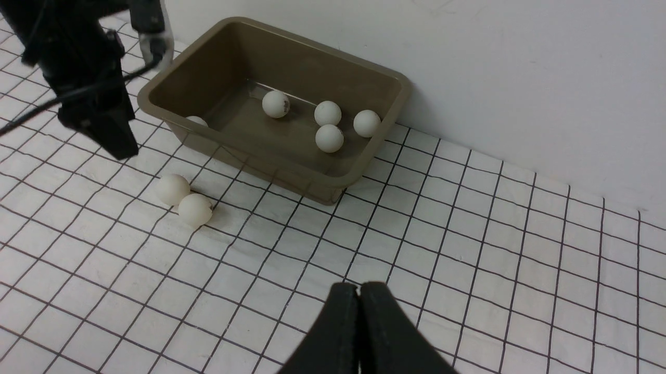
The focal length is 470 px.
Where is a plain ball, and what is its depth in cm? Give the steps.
Pixel: (327, 110)
Opposite edges: (314, 113), (341, 113)
Apparent span = 341 - 314 = 27 px
Real span ~ 4.0 cm
Depth = focal length * real span / apparent span = 470 * 4.0 / 27 = 69.6 cm
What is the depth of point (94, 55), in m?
0.364
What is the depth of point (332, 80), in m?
0.705
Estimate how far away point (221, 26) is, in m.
0.700
